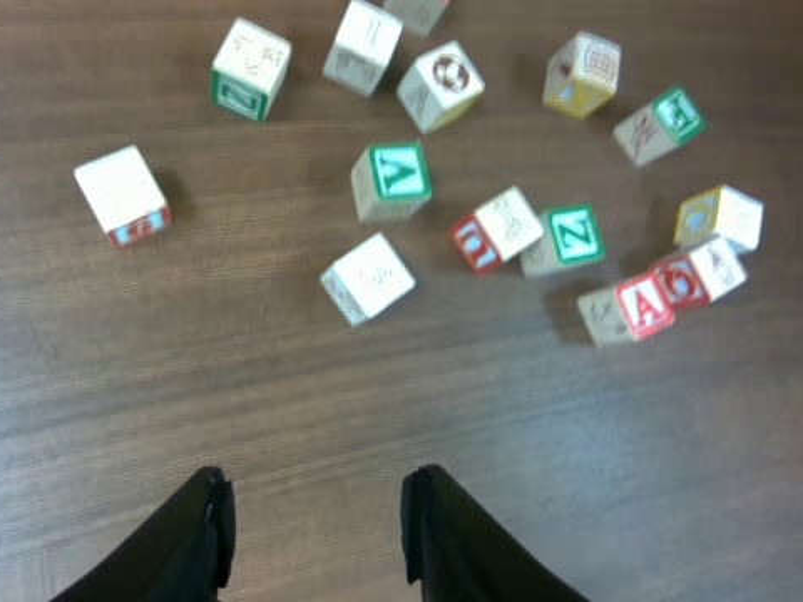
Prompt: How wide is the stray cube at pixel 251,59, so I know how far to open the claw?
[A] 313 millimetres [B] 147 millimetres [C] 69 millimetres [D] 32 millimetres
Response: [D]

Prompt: Camera-to-stray cube at pixel 251,59 range?
[A] 133 millimetres [B] 261 millimetres
Response: [B]

Prompt: please estimate depth for the green-faced cube at pixel 388,174
[A] 134 millimetres [B] 34 millimetres [C] 266 millimetres [D] 67 millimetres
Response: [C]

